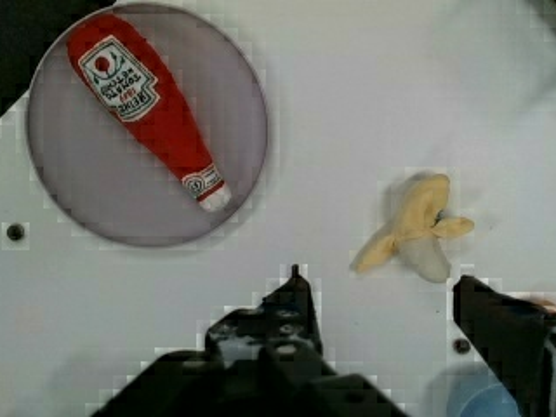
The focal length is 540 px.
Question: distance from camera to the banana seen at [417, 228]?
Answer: From the viewpoint of this photo, the banana seen at [417, 228] is 544 mm away.

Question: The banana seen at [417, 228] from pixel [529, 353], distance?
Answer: Measured point to point, the banana seen at [417, 228] and pixel [529, 353] are 416 mm apart.

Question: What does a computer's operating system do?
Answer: It manages the computer's hardware and lets other programs run on it.

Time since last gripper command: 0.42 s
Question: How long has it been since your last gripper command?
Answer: It has been 0.42 s since my last gripper command.

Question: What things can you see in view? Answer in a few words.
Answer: Ketchup bottle, round plate, peeled banana, blue object, white table, gripper

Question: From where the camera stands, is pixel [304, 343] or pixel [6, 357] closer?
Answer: Comparing pixel [304, 343] and pixel [6, 357], the smaller distance from the camera belongs to pixel [304, 343].

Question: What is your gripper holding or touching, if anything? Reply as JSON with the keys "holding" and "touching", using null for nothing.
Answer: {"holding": null, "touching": null}

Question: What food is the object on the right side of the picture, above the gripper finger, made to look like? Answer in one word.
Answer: Banana

